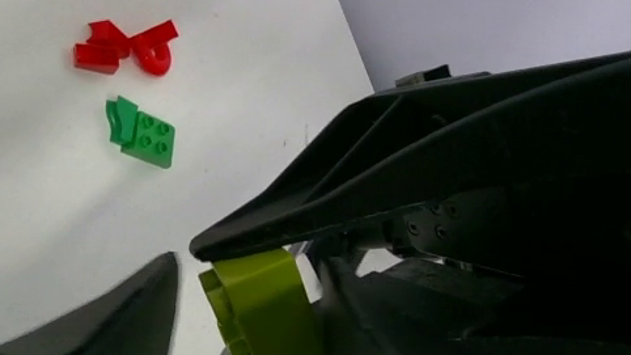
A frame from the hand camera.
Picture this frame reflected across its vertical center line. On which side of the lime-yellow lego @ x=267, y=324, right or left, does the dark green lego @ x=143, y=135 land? Right
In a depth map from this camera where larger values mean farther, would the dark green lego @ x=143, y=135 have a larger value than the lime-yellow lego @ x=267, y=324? Yes
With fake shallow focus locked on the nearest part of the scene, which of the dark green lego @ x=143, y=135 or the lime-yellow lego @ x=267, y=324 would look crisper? The lime-yellow lego
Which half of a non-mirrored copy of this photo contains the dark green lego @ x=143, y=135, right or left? Left
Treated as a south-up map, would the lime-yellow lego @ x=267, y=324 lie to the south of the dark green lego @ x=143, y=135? No
